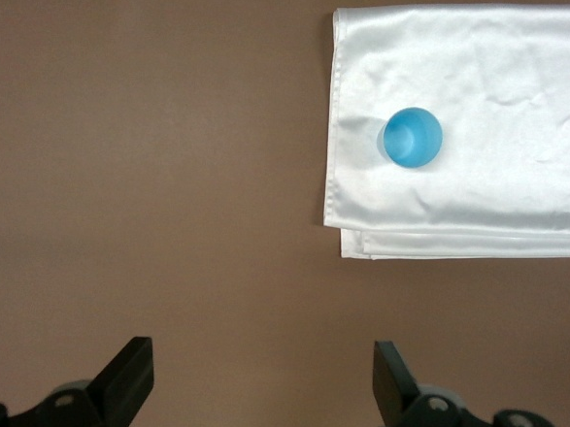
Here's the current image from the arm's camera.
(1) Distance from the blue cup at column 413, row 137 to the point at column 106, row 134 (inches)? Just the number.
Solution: 17.3
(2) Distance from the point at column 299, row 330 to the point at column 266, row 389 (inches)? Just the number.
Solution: 4.5
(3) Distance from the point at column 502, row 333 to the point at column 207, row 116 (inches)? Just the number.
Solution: 22.3
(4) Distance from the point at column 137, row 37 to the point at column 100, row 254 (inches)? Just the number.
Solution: 13.0
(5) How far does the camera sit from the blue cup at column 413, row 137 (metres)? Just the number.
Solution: 0.491
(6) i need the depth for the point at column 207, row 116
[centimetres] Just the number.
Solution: 55.5
